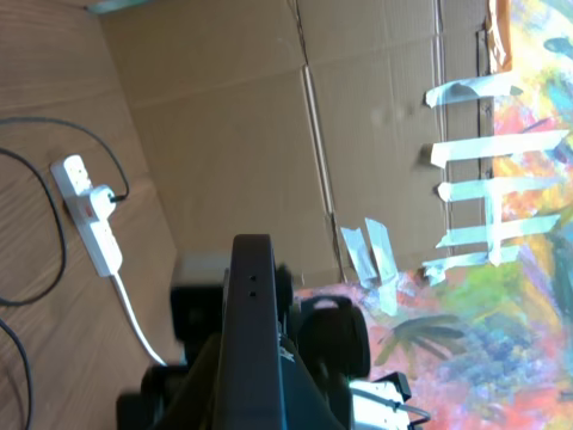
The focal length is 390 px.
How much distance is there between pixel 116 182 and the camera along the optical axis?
77.0 centimetres

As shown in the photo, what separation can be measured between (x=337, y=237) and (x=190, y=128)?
1.566 ft

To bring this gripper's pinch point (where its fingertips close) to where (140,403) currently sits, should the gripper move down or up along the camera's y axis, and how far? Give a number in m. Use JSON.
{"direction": "down", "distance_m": 0.056}

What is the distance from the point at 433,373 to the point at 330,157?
2.589 feet

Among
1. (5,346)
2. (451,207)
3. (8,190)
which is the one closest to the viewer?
(5,346)

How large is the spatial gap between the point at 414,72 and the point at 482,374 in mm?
960

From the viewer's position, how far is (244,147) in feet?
3.16

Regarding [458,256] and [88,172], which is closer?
[88,172]

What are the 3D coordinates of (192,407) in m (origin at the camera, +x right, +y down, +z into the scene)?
(-0.015, 0.030, 0.059)

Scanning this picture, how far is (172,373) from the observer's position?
207 mm

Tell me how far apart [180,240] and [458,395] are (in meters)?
1.03

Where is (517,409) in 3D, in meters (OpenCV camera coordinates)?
(0.757, 0.639, 1.327)

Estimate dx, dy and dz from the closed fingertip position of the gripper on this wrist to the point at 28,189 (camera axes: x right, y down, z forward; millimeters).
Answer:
(-346, -69, 408)

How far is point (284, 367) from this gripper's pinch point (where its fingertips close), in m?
0.02

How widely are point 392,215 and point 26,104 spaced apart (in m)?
0.85

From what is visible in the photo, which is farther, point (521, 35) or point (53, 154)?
point (521, 35)

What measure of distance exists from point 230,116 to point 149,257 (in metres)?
0.39

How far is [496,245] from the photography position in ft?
3.61

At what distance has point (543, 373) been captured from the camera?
4.177 ft

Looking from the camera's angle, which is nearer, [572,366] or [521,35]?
[521,35]

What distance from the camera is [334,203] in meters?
1.03

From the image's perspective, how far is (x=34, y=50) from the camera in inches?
22.64

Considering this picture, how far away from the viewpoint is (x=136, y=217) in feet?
2.74

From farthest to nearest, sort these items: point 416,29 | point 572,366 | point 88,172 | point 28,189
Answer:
1. point 572,366
2. point 416,29
3. point 88,172
4. point 28,189

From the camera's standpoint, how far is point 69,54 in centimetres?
68.5

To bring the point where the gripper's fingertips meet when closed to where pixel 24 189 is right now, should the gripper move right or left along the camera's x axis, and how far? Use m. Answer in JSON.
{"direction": "left", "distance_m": 0.346}

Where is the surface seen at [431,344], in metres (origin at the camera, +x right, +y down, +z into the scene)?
(0.440, 0.396, 1.217)
